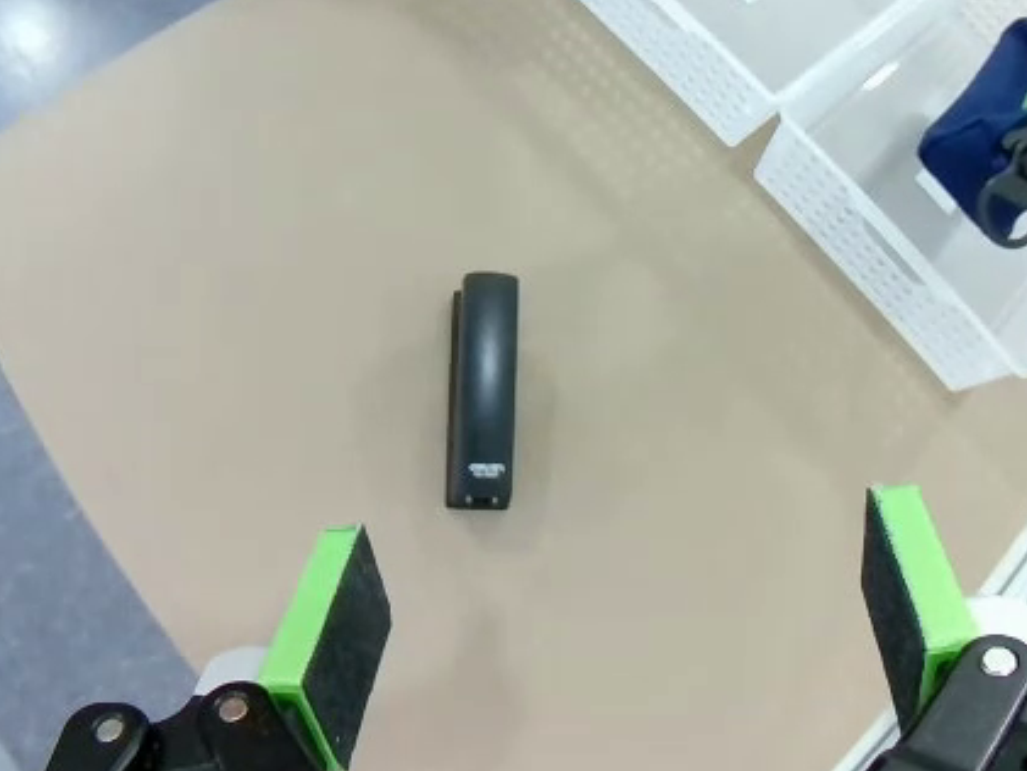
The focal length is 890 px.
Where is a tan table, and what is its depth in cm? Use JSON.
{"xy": [191, 245], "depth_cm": 47.5}
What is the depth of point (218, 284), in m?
0.469
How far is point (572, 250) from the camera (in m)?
0.514
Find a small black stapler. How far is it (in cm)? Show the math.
Pixel: (484, 394)
Edge pixels: (478, 509), (486, 273)
Span in pixels = √((486 − 478)² + (509 − 273)²) = 236 px
Real span ≈ 11.6 cm
Depth = focal length × real span ÷ span in pixels = 890 × 11.6 ÷ 236 = 43.7 cm
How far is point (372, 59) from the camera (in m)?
0.542
